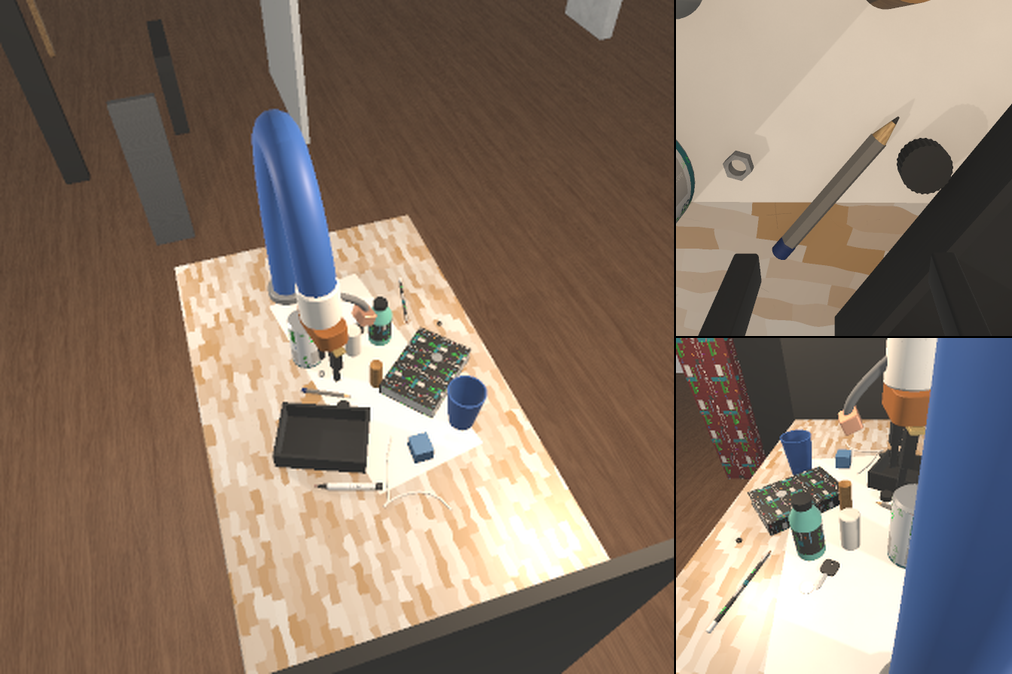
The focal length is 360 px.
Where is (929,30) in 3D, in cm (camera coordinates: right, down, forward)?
(4.0, -6.5, 16.8)

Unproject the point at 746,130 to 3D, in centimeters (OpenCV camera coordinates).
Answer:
(-5.0, -1.9, 18.4)

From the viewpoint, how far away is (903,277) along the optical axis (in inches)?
7.33

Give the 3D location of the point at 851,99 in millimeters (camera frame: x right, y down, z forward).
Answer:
(4, -34, 179)

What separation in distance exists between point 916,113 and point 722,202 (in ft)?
0.377

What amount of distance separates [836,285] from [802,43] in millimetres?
142

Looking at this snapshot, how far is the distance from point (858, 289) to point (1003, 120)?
0.129 meters

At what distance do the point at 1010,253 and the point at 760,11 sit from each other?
191mm

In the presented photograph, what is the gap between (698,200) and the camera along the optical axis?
0.198 m

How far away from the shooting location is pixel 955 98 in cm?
18.1

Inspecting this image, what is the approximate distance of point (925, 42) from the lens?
0.558 ft

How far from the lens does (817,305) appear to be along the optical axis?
0.750 feet

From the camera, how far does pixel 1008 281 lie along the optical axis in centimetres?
22.2

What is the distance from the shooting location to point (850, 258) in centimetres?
21.6

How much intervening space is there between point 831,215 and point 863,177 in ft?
0.095

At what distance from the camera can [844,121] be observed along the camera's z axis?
0.602 ft

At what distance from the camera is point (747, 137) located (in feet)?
0.607
